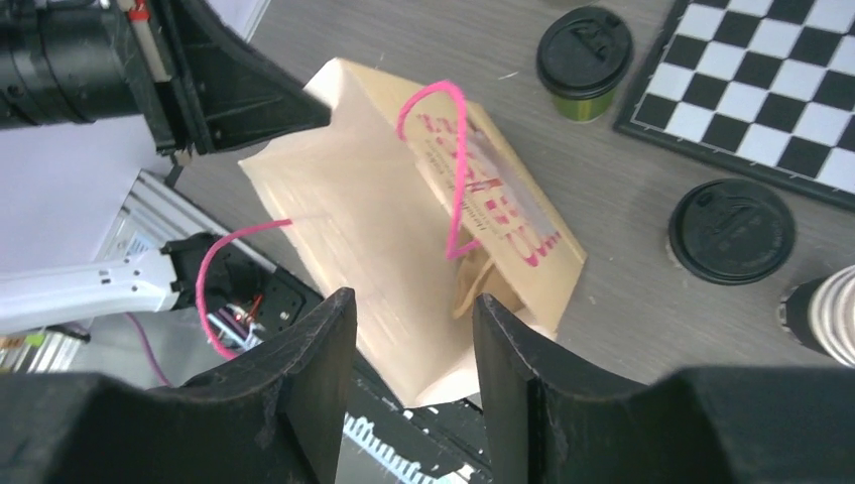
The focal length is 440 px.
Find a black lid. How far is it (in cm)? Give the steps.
Location: (731, 227)
Edges: (731, 179), (731, 284)
Span in pixels = 284 - 179 = 105 px
True span ≈ 8.6 cm
Distance = focal length · true span / span in pixels = 440 · 8.6 / 105 = 36.0 cm
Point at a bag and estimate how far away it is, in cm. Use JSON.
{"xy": [313, 171], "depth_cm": 31.5}
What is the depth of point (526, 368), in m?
0.08
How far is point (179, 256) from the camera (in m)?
0.51
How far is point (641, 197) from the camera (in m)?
0.49
